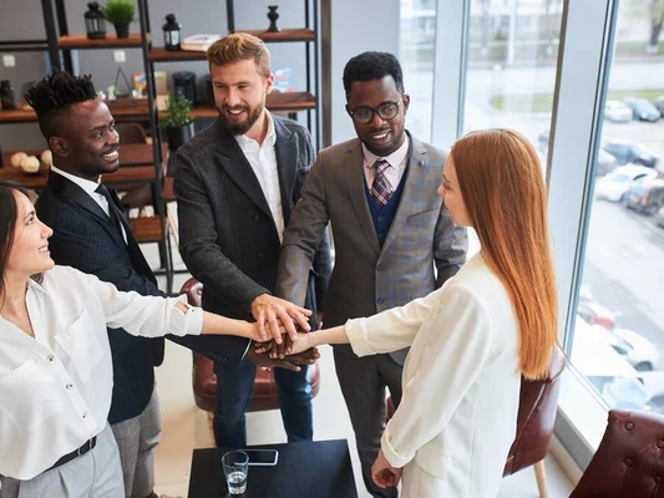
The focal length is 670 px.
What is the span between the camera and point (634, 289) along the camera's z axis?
2.74 m

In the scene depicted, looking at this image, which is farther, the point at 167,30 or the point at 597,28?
the point at 167,30

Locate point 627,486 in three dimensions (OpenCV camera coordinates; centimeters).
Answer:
(83, 67, 188)

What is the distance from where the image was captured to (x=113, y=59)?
6903 millimetres

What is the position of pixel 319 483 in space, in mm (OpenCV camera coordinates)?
(-41, 777, 2209)

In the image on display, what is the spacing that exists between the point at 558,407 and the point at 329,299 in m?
1.38

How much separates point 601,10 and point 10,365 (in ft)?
7.64

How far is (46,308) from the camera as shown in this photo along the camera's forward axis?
166 centimetres

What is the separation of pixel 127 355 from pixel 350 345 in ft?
2.32

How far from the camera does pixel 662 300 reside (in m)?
2.56

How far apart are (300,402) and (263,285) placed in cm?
62

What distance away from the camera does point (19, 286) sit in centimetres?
160

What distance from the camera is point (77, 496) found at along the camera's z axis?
5.63 ft

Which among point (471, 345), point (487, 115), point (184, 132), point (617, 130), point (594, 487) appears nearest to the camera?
point (471, 345)

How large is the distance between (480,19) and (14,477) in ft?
11.7

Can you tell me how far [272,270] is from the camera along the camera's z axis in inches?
95.3

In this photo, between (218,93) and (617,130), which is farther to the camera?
(617,130)

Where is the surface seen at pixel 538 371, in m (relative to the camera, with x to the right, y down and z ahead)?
(0.49, 0.29, 1.59)

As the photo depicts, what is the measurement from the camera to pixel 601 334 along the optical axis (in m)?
3.04

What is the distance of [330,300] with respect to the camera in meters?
2.35

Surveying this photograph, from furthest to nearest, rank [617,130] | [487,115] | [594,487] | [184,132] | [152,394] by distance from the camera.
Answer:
[184,132], [487,115], [617,130], [152,394], [594,487]

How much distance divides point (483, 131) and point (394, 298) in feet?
2.65

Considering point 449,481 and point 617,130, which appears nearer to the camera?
point 449,481
